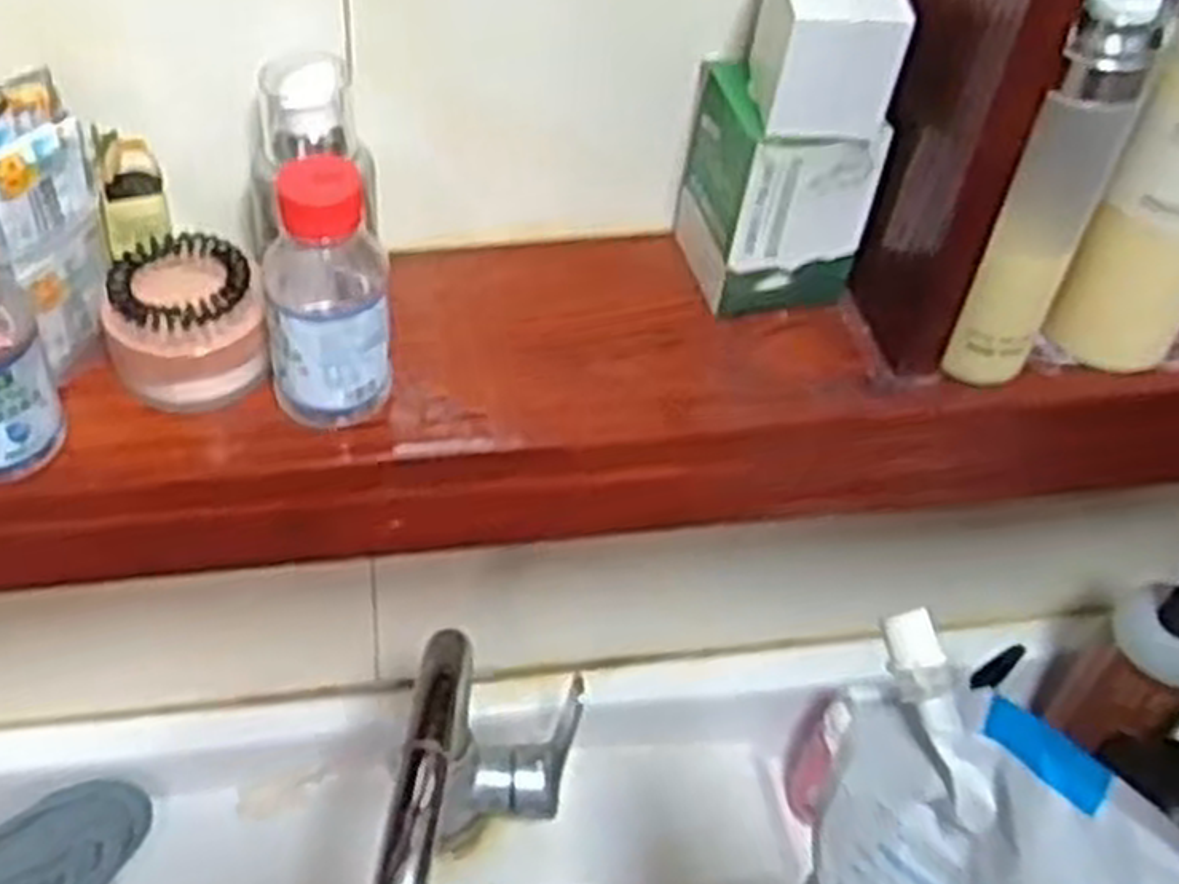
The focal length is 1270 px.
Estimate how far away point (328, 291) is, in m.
0.437
